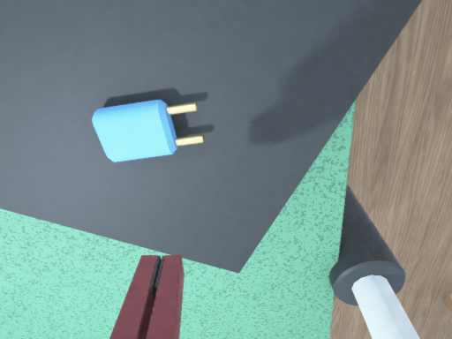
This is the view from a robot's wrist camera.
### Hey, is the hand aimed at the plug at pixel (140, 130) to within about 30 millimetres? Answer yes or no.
no

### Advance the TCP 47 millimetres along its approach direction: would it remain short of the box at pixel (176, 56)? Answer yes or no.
yes

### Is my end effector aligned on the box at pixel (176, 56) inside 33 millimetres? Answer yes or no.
no

